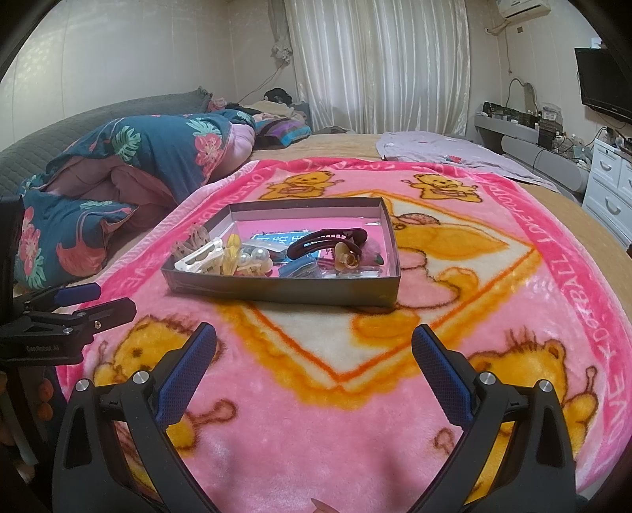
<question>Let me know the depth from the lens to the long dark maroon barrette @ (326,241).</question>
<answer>~29.9 cm</answer>
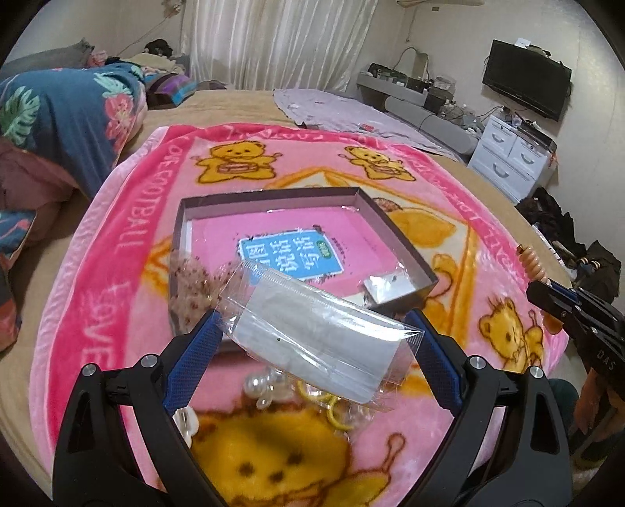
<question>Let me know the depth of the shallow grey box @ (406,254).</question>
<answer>~33.0 cm</answer>
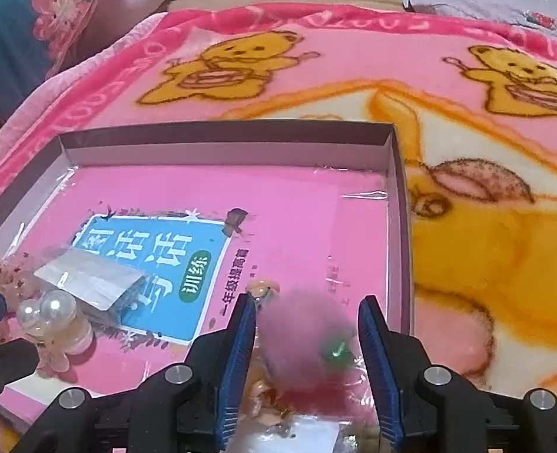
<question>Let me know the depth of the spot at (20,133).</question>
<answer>~38.7 cm</answer>
